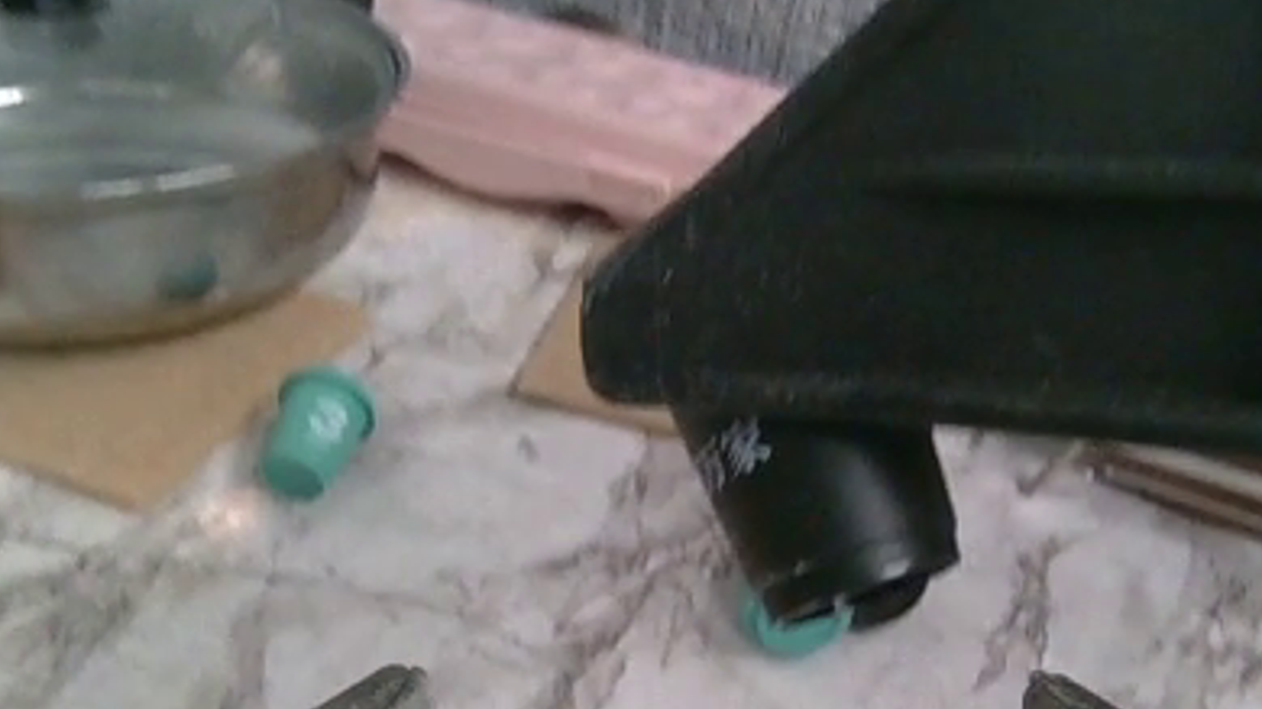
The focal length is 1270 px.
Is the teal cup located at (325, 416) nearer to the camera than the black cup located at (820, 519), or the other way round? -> black cup
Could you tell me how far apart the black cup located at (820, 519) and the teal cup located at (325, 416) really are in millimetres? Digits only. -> 343
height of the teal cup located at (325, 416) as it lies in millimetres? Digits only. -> 32
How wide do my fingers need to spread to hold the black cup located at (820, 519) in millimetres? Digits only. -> 27
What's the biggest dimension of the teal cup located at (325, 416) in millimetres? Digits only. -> 48
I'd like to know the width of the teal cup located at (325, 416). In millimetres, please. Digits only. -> 29
